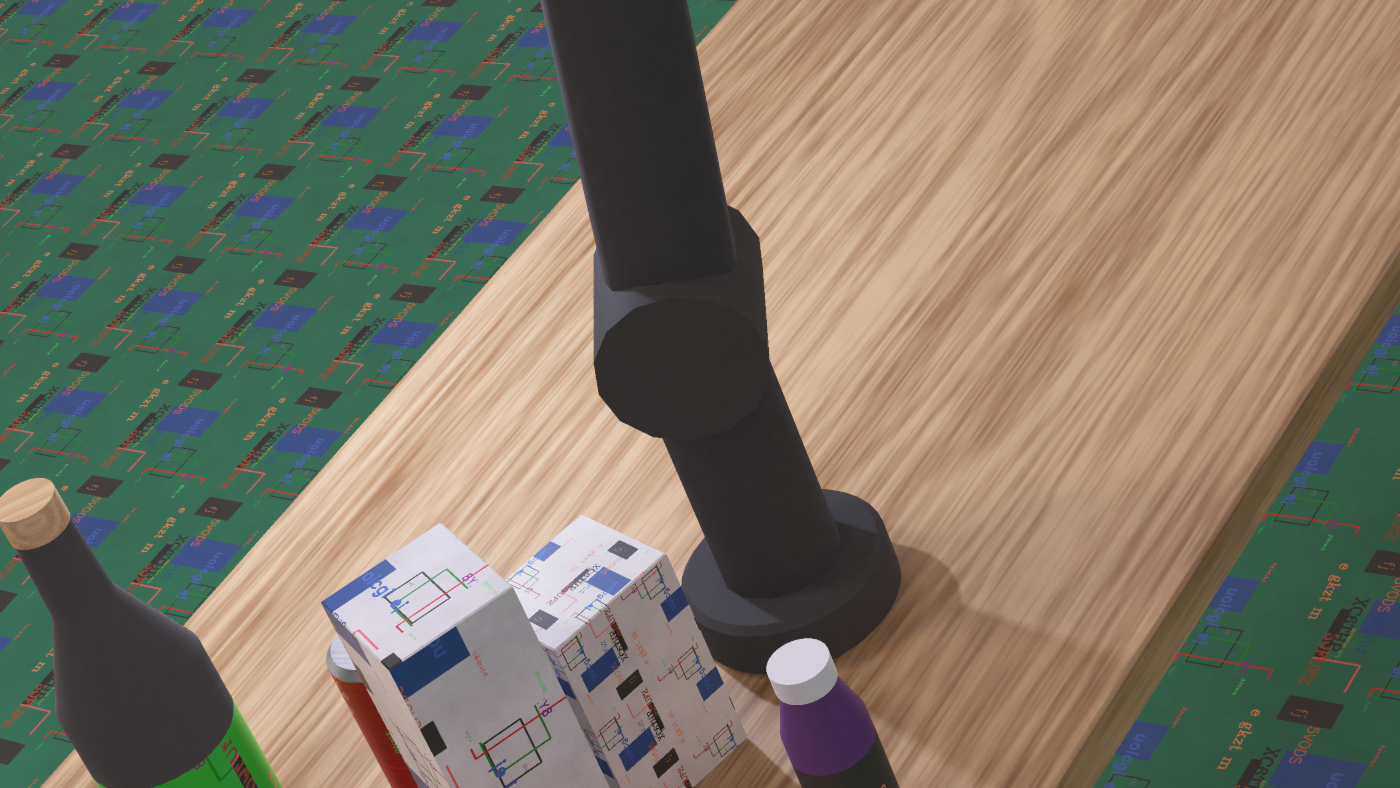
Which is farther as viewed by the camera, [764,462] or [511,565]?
[511,565]

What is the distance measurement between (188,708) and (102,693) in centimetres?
4.1

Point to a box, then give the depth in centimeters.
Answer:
(628, 657), 161.4 centimeters

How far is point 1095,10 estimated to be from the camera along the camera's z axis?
2.117 metres

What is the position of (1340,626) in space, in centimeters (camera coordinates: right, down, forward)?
(48.6, 17.6, 252.1)

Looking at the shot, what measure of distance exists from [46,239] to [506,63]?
54.3cm

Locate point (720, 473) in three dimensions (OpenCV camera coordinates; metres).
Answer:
(0.010, 0.040, 1.660)

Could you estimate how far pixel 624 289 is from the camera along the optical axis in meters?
1.602

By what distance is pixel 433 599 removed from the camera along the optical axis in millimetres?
1523

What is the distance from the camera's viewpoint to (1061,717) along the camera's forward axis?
1.622 m

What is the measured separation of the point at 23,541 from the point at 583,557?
279 millimetres

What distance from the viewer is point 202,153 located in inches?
145.47

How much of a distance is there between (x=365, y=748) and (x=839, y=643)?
269mm

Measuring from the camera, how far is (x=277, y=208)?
139.55 inches

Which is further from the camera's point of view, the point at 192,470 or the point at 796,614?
the point at 192,470

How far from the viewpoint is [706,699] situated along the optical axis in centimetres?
165.7

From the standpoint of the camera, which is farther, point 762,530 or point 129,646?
point 762,530

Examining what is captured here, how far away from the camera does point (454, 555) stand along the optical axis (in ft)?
5.067
